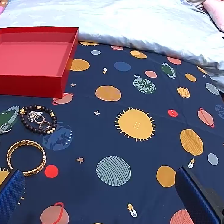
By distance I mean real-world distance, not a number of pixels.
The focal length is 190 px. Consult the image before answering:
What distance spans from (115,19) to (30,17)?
0.287 m

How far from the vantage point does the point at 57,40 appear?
1.585ft

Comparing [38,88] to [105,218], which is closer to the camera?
[105,218]

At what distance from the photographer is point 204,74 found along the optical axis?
0.509 meters

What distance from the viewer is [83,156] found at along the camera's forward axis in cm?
26.4

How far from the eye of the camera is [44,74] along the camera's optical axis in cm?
37.8

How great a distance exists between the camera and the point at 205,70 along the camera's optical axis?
0.547m

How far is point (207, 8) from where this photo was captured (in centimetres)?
97.3

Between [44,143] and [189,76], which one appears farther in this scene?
[189,76]

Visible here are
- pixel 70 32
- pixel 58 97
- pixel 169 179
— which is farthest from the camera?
pixel 70 32

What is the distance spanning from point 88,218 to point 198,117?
0.289 meters

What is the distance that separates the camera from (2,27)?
456 mm

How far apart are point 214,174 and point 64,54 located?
422 mm

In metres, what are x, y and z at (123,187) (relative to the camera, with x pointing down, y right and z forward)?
(0.102, 0.016, 0.240)

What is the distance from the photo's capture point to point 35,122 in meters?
0.287

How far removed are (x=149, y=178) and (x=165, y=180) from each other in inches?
0.94

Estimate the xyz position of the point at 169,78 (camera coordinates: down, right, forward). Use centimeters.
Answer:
(-8.4, 14.2, 44.6)
